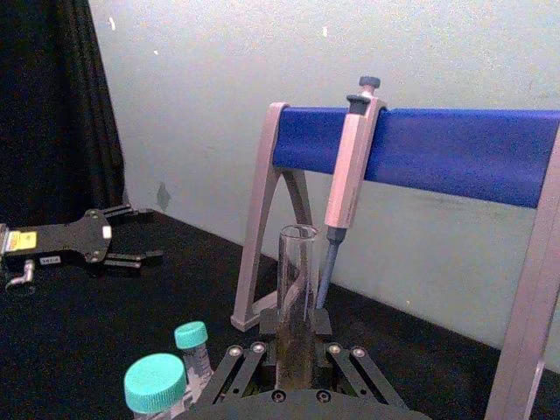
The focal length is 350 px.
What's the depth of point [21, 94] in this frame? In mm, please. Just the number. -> 813
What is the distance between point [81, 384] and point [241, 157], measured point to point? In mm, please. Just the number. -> 410
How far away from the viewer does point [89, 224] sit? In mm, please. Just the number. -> 386
